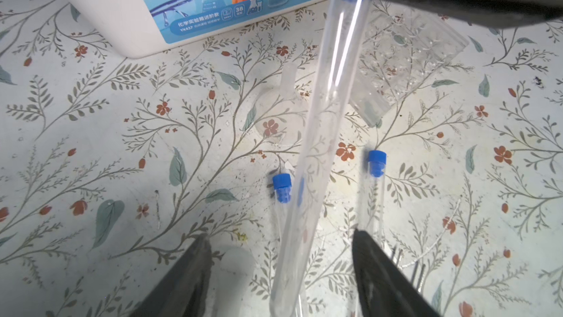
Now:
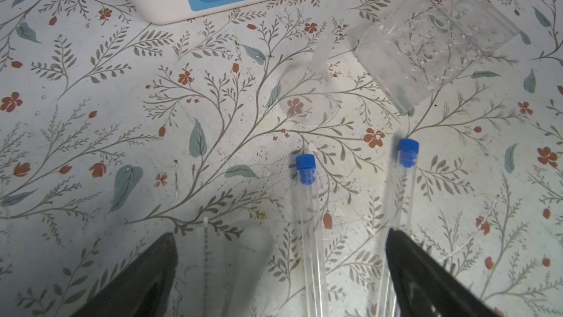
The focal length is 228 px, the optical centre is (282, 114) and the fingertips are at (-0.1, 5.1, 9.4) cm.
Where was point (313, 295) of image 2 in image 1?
[294, 309]
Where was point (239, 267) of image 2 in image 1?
[222, 290]
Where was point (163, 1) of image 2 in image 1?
[137, 37]
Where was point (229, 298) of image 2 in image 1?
out of view
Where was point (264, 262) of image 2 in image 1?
[245, 283]
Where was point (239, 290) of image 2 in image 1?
[223, 313]
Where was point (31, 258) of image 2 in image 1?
[12, 304]
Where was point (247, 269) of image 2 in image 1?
[229, 291]
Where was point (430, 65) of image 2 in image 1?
[394, 78]
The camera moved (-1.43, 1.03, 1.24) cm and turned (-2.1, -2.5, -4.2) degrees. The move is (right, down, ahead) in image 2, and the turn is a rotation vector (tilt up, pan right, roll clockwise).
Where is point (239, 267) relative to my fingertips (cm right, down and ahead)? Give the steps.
Match in image 1: (222, 290)
Lens distortion: small
Without the rotation = (222, 290) rotated by (2.1, 2.5, 4.2) degrees = (222, 271)
Disparity in x = 222 - 239 = -17 px
Pixels from centre = 222 - 282 = -60 px
Depth = (focal length * move right - pixels from centre * move ahead) / disparity = (228 * (-1.43) - (-60) * 1.24) / (-17) = (-326.04 - (-74.4)) / (-17) = -251.64 / (-17) = 14.8 cm
Right of the camera ≈ -2.8 cm
Down from the camera ≈ 9.3 cm
Offset = (right, down, depth) - fingertips = (-2.8, 9.3, 14.8) - (-0.1, 5.1, 9.4) = (-2.7, 4.2, 5.4) cm
Would closing now pinch that exact spot? no
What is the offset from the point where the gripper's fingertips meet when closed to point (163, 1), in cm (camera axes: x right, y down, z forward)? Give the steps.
Match in image 1: (137, 37)
Lens distortion: small, but non-square pixels can throw off triangulation
Estimated depth ≈ 20.2 cm
Right of the camera ≈ -10.6 cm
Down from the camera ≈ -9.4 cm
Offset = (right, down, depth) - fingertips = (-10.6, -9.4, 20.2) - (-0.1, 5.1, 9.4) = (-10.5, -14.5, 10.8) cm
Would closing now pinch that exact spot? no
